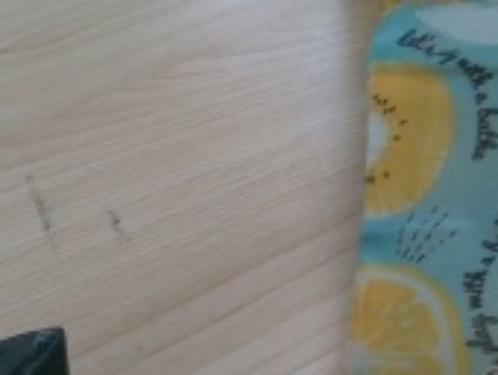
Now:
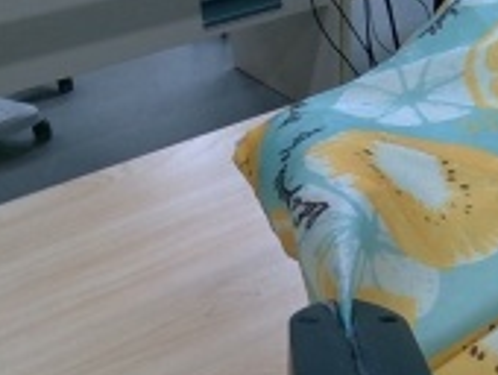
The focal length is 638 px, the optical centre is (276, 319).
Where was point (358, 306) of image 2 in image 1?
out of view
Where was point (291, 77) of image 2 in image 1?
out of view
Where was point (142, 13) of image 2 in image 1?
out of view
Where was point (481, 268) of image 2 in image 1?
out of view
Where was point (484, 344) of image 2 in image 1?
out of view
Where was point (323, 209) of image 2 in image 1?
out of view
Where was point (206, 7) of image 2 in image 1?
out of view
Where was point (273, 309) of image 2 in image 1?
out of view
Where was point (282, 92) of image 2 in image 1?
out of view
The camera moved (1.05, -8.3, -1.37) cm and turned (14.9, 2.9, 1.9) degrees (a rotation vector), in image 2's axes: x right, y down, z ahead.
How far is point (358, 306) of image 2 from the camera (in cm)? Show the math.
Same point in image 1: out of view, so can't triangulate
Depth ~ 11.2 cm
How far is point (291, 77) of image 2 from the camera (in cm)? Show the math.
Same point in image 1: out of view, so can't triangulate
Depth ~ 180.4 cm
